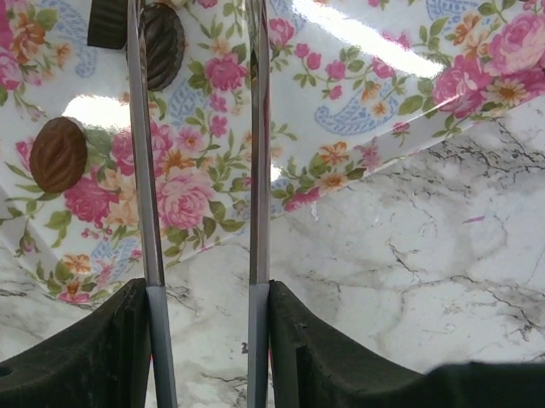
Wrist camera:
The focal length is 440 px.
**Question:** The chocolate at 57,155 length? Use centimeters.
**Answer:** Maybe 3.7 centimeters.

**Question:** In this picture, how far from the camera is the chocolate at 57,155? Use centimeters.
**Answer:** The camera is 20.2 centimeters from the chocolate at 57,155.

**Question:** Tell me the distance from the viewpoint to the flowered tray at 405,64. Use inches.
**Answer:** Looks like 8.0 inches.

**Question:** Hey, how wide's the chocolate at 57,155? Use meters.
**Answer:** Probably around 0.025 meters.

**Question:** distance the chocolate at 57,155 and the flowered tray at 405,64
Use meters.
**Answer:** Around 0.167 meters.

